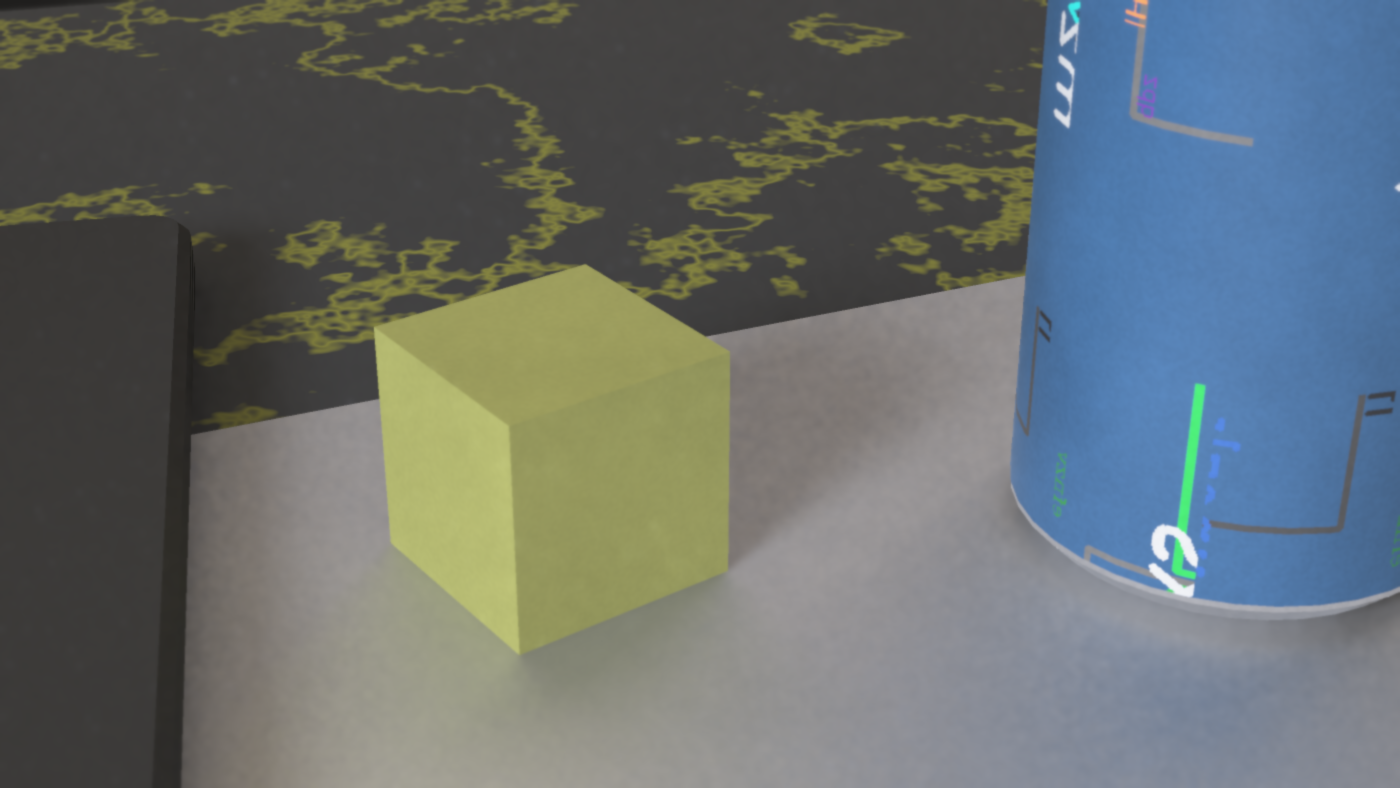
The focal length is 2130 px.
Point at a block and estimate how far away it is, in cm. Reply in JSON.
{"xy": [555, 452], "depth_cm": 28.0}
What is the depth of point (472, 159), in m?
0.45
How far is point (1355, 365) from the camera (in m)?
0.28
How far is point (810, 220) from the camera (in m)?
0.42
